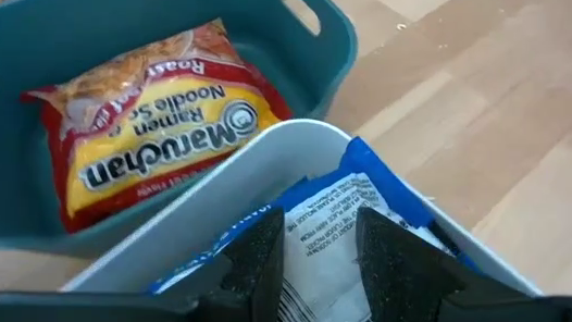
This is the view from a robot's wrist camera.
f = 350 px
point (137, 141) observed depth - 171 mm
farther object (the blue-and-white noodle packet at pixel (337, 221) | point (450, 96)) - point (450, 96)
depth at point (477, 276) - 64 mm
